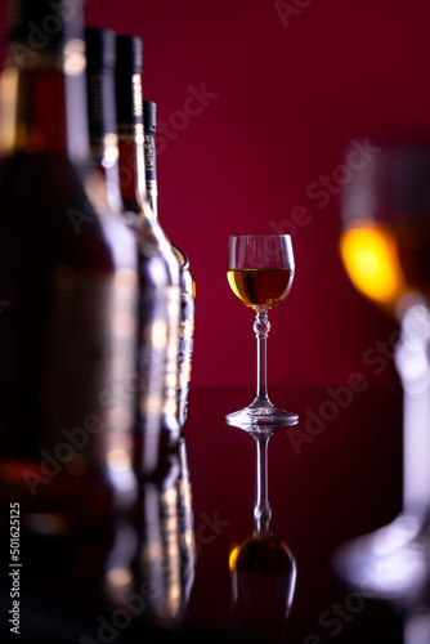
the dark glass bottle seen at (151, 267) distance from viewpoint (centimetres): 92.7
